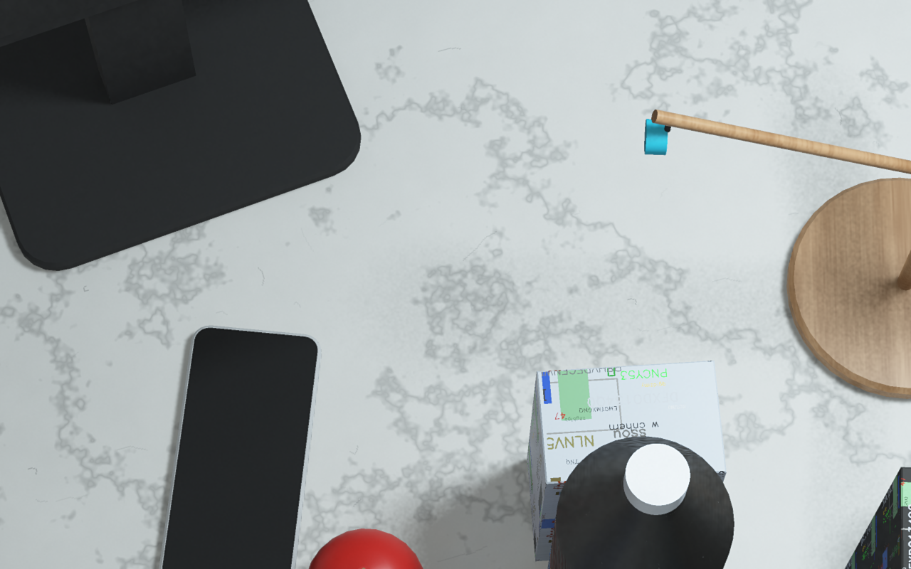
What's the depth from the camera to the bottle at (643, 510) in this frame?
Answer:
1.2 meters
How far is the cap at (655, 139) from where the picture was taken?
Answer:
1.4 meters
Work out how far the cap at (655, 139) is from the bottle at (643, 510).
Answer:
0.2 meters
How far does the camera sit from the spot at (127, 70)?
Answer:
1.6 meters
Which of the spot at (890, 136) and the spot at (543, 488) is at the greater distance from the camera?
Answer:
the spot at (890, 136)
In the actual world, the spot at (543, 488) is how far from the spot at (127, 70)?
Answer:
0.4 meters
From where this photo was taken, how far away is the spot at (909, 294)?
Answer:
1.6 meters
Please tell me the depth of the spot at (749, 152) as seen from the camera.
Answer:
1.6 meters
